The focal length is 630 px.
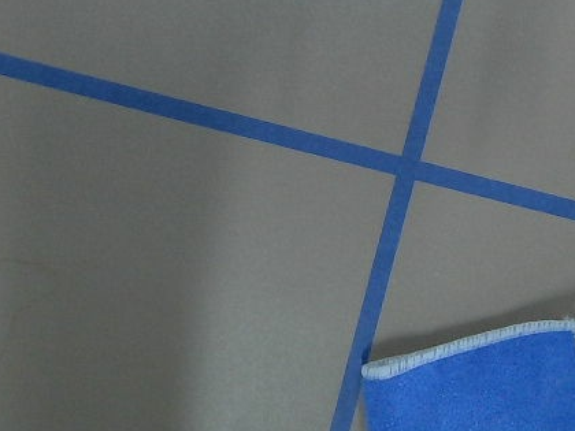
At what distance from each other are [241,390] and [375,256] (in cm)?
9.4

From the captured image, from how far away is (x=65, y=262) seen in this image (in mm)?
317

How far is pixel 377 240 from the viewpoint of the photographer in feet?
1.039

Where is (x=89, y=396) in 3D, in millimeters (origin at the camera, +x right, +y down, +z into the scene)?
(-96, 88, 323)

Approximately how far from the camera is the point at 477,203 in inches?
12.41

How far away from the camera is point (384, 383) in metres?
0.317

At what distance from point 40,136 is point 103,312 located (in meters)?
0.090

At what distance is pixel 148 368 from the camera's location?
322mm

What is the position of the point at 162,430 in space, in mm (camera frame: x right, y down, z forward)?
(-61, 106, 325)

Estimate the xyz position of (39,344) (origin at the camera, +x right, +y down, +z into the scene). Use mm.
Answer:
(-119, 62, 320)

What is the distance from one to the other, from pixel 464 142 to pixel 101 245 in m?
0.186

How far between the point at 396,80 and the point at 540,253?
0.116 meters

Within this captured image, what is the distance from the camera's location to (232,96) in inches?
12.17

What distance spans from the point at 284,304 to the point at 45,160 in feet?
0.439

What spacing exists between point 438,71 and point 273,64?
0.271 ft

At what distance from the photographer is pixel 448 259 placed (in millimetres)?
318

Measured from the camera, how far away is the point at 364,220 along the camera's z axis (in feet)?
1.036

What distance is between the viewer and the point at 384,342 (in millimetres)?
324
